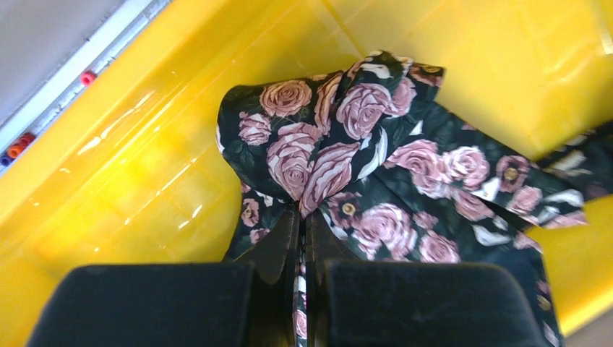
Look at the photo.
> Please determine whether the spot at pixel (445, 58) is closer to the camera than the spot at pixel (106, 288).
No.
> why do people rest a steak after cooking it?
resting helps the meat hold on to more of its juices when you cut it.
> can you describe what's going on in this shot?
a dark gripper reaches down to a piece of black fabric with pink roses, which looks bunched up between its fingertips. the fabric is in a shiny yellow container, and there are a few small red and blue bits near a pale edge on the left.
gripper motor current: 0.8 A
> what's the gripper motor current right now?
the gripper motor current is 0.8 A.
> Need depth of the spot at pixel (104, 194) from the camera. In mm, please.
177 mm.
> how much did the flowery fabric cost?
can't tell from a photo
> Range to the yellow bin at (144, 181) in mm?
177 mm.
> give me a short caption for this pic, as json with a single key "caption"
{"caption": "a gripper over dark floral fabric in a yellow container"}
